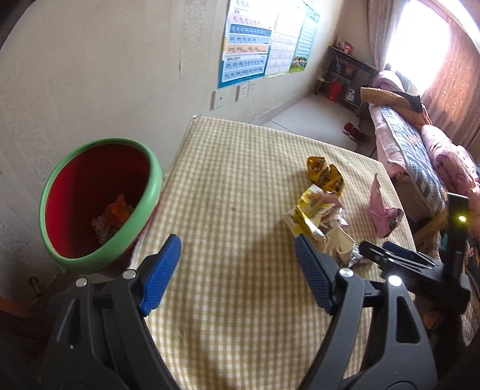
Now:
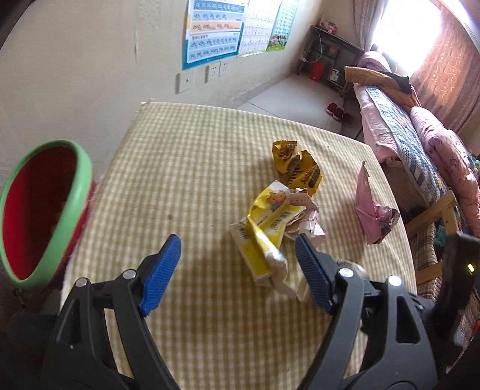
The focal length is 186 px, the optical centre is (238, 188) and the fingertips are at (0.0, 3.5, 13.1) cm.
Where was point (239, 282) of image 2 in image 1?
[288, 258]
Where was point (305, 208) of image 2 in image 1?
[334, 204]
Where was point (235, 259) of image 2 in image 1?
[284, 241]
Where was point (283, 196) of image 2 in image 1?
[319, 195]
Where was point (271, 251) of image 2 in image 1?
[315, 229]
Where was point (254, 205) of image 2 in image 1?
[301, 199]
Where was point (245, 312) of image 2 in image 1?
[293, 282]
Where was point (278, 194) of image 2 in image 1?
[316, 194]
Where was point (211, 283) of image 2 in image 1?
[267, 259]
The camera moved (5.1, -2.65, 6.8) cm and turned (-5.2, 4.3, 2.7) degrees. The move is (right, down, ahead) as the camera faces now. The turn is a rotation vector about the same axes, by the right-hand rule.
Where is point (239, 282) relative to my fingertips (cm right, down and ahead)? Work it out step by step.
Match in image 1: (288, 258)
Lens distortion: small
Without the rotation = (288, 258) rotated by (5.2, -4.3, -2.7) degrees = (275, 236)
Parallax in y = 236 - 282 = -46 px
Pixels from centre = 236 - 188 = 48 px
Depth = (focal length × move down - pixels from centre × move ahead) / parallax = (186 × (-2.65) - 48 × 6.8) / (-46) = (-492.9 - 326.4) / (-46) = -819.3 / (-46) = 17.8 cm
Right of the camera ≈ 0.1 cm
Down from the camera ≈ 9.9 cm
Offset = (right, down, depth) - fingertips = (0.1, 9.9, 17.8) - (0.0, 3.5, 13.1) = (0.1, 6.4, 4.7) cm
Between the fingers? no
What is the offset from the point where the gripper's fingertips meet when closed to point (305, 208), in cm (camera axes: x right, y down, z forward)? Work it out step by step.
Match in image 1: (334, 204)
Lens distortion: significant, but it mostly cancels in the depth
Without the rotation = (334, 204) rotated by (5.2, -4.3, -2.7) degrees = (317, 183)
Parallax in y = 183 - 208 = -25 px
Pixels from centre = 183 - 188 = -5 px
Depth = (focal length × move down - pixels from centre × move ahead) / parallax = (186 × (-2.65) - (-5) × 6.8) / (-25) = (-492.9 - (-34)) / (-25) = -458.9 / (-25) = 18.4 cm
Right of the camera ≈ 6.9 cm
Down from the camera ≈ 2.0 cm
Offset = (right, down, depth) - fingertips = (6.9, 2.0, 18.4) - (0.0, 3.5, 13.1) = (6.9, -1.5, 5.3) cm
Between the fingers? no
